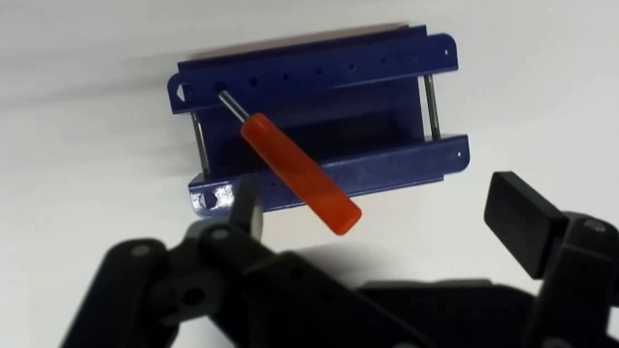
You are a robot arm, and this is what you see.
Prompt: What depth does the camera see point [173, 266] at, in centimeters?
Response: Point [173, 266] is at a depth of 10.5 centimeters.

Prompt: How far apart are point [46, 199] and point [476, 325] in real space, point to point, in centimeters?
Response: Between point [46, 199] and point [476, 325], the distance is 38.8 centimeters.

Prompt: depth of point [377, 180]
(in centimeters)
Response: Measured from the camera, point [377, 180] is 31.5 centimeters away.

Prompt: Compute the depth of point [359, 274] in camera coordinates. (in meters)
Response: Along the camera's viewing axis, point [359, 274] is 0.382 meters out.

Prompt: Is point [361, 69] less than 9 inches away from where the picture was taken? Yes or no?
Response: No

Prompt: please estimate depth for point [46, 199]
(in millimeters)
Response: Point [46, 199] sits 365 millimeters from the camera.

